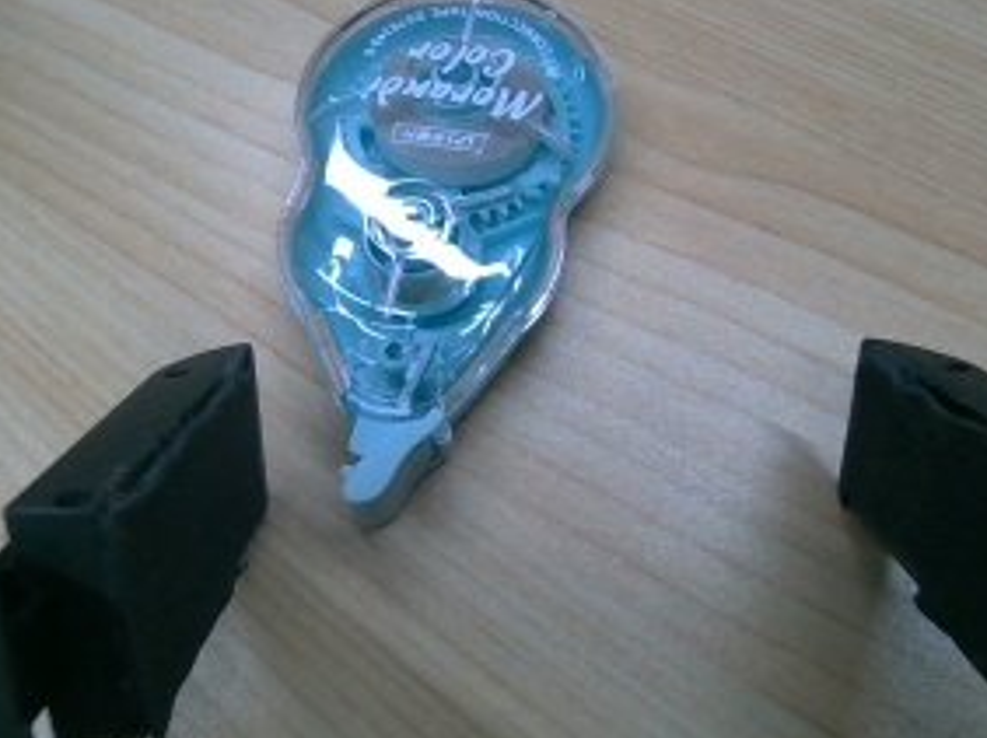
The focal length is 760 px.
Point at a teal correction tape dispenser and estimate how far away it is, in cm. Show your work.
Position in the image: (446, 239)
Edges: (291, 201), (552, 300)
Size in the image = √((552 − 291)² + (300 − 201)²) = 279 px
Real size ≈ 4.2 cm
Depth = focal length × real size ÷ size in the image = 760 × 4.2 ÷ 279 = 11.4 cm
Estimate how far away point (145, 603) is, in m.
0.061
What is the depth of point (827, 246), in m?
0.124
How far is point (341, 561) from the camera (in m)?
0.099
